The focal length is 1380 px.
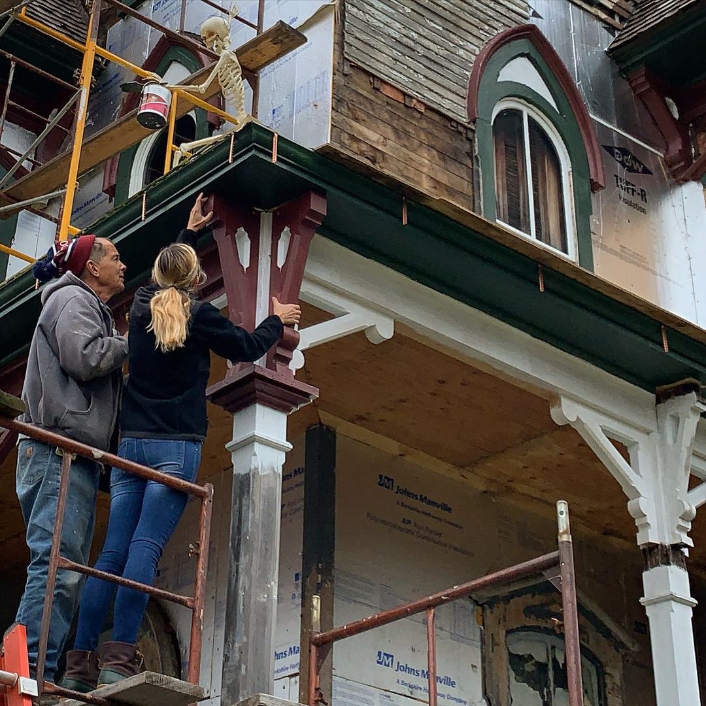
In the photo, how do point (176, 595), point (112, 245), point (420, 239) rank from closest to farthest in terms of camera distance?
point (176, 595)
point (112, 245)
point (420, 239)

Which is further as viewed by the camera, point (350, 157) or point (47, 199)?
point (47, 199)

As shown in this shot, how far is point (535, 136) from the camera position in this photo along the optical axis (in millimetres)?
11883

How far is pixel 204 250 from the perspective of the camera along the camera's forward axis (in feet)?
29.8

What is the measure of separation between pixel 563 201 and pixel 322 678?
14.6 feet

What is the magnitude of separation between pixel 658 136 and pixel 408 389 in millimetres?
3939

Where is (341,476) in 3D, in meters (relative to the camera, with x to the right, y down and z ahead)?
(-0.09, 1.01, 11.28)

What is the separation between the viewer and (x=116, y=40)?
13.1 meters

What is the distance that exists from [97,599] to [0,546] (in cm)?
670

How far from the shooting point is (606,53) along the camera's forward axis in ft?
42.2

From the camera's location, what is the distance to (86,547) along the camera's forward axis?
7.01 metres

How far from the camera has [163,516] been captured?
6.93 metres

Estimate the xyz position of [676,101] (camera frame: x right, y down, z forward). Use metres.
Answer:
(3.08, -2.40, 13.20)

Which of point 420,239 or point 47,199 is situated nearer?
point 420,239

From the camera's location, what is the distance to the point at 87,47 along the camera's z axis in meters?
10.8

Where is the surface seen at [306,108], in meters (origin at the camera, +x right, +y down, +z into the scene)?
(-0.33, -1.75, 9.88)

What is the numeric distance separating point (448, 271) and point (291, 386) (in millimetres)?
1814

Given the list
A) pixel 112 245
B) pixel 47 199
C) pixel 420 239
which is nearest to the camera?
pixel 112 245

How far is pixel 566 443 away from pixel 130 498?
5.25m

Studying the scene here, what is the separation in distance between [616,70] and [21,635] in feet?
29.3

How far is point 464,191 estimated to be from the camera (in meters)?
10.7

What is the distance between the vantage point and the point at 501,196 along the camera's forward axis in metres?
11.3

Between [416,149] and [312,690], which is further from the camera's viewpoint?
[416,149]
